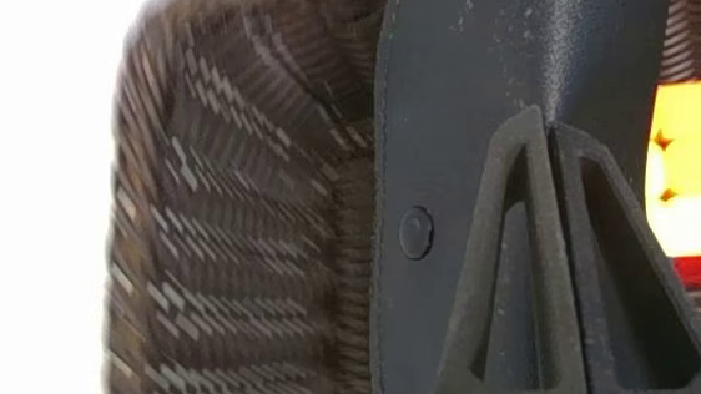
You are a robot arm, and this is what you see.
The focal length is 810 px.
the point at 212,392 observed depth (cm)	26.1
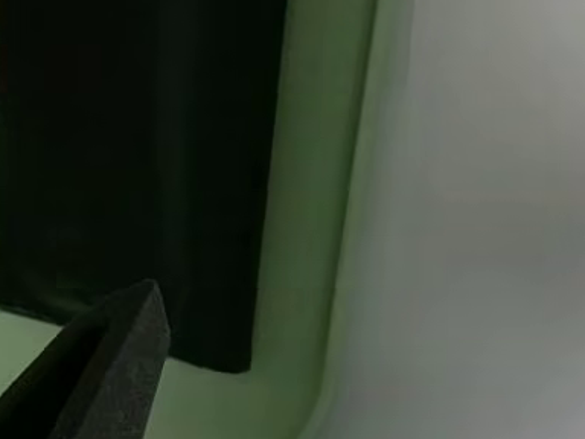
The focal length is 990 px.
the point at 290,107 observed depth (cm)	25.8
